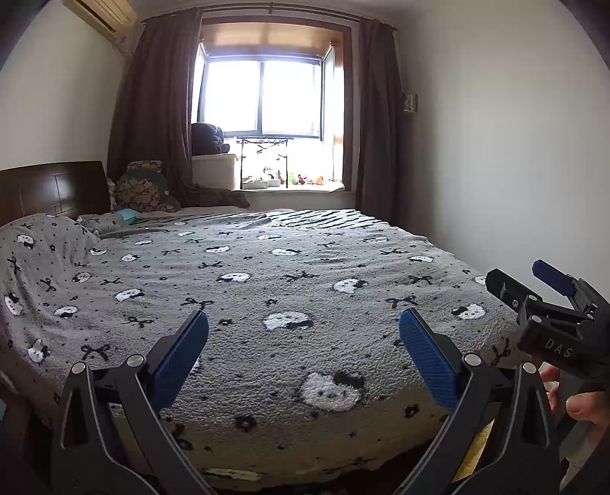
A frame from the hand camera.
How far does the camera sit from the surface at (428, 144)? 163.0cm
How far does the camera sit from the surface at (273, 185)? 216.2cm
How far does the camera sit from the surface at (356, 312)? 47.8cm
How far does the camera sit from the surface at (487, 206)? 115.5cm
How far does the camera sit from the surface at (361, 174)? 190.4cm
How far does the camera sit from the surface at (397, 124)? 178.6cm
